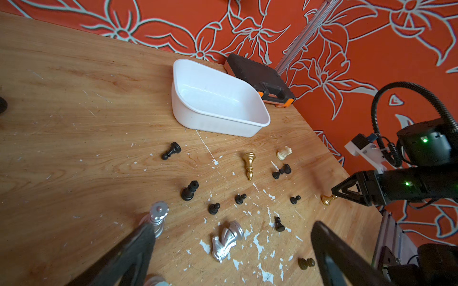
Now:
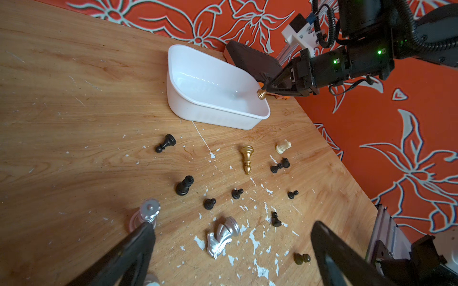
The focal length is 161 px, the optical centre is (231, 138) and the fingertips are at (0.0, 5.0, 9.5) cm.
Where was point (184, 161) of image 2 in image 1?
[189, 168]
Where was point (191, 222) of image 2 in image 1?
[197, 226]
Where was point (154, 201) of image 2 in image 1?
[163, 203]
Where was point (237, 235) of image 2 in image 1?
[241, 239]
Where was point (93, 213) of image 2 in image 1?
[105, 217]
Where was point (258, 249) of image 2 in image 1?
[262, 253]
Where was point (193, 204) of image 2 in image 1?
[198, 209]
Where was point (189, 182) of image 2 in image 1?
[195, 186]
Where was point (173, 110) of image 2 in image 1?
[178, 120]
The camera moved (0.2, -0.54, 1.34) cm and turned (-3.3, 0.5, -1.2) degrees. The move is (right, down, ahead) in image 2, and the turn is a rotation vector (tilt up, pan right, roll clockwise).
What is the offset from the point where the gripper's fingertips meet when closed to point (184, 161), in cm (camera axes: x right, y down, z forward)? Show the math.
In image 1: (189, 168)
Lens distortion: small
Corrected for the turn = (189, 168) rotated by (3.3, -0.5, 1.2) degrees = (187, 158)
Parallax in x = 187 − 184 = 3 px, too small to triangulate
Estimated depth ≈ 28.0 cm
Right of the camera ≈ -8.2 cm
Down from the camera ≈ 3.8 cm
From the fingertips = (right, down, depth) − fingertips = (-8.2, 3.8, 28.0) − (0.0, 5.0, 9.5) = (-8.2, -1.2, 18.5) cm
Between the fingers? no
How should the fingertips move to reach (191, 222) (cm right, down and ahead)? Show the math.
In image 1: (197, 226)
Lens distortion: small
Corrected for the turn = (197, 226) rotated by (3.3, -0.5, 1.2) degrees = (195, 214)
Parallax in y = 214 − 222 = -8 px, too small to triangulate
Estimated depth ≈ 23.4 cm
Right of the camera ≈ -5.8 cm
Down from the camera ≈ 11.4 cm
From the fingertips = (right, down, depth) − fingertips = (-5.8, 11.4, 23.4) − (0.0, 5.0, 9.5) = (-5.8, 6.4, 13.9) cm
Between the fingers? no
